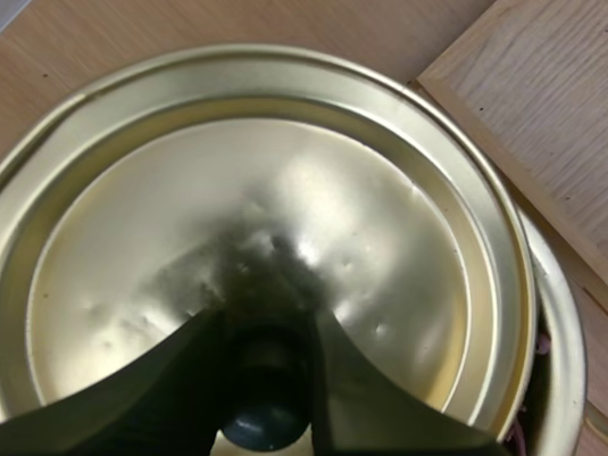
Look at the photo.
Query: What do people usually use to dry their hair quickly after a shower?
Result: A hair dryer
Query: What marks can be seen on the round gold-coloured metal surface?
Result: It has several small dents and dimples.
Query: I wonder if the black knob located at 267,400 is further away from the camera than the surface at 454,33.
Result: No
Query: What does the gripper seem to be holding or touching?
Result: A rounded black knob
Query: how far away is the surface at 9,3 from the camera in this shot
Result: Approx. 198 mm
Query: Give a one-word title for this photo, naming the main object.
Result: Lid
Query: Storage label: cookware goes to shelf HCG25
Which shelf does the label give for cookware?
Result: The label gives shelf HCG25.
Query: What's the as-the-crow-flies distance from the surface at 389,122 to the black knob located at 267,400?
Result: Approx. 82 mm
